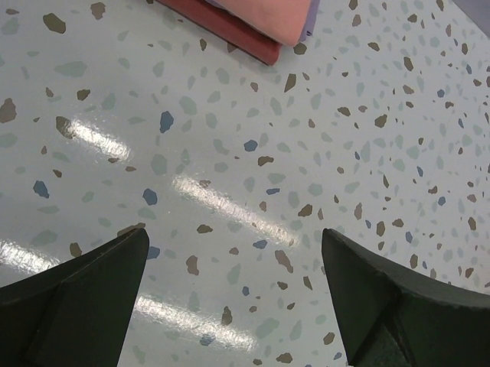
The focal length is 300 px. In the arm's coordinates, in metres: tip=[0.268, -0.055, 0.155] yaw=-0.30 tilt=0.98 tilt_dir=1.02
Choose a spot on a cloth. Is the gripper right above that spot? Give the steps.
Cloth: at (211, 18)
Going straight down, the gripper lands at: (186, 225)
Offset right in the image ≈ 0.017 m
Offset up in the image ≈ 0.200 m
Image right, in the arm's axes = (cos(yaw), sin(yaw)) = (cos(-0.30), sin(-0.30)) = (0.955, -0.296)
Image up, in the arm's axes = (-sin(yaw), cos(yaw)) = (0.296, 0.955)
Move = offset right · image right + offset up · image up = 0.017 · (0.955, -0.296) + 0.200 · (0.296, 0.955) = (0.075, 0.186) m
Goal = tip + move = (0.268, -0.055) + (0.075, 0.186) = (0.343, 0.131) m
Distance to move = √(0.075² + 0.186²) = 0.201 m
Lined up (within 0.02 m)? 0.201 ≥ 0.02, so no
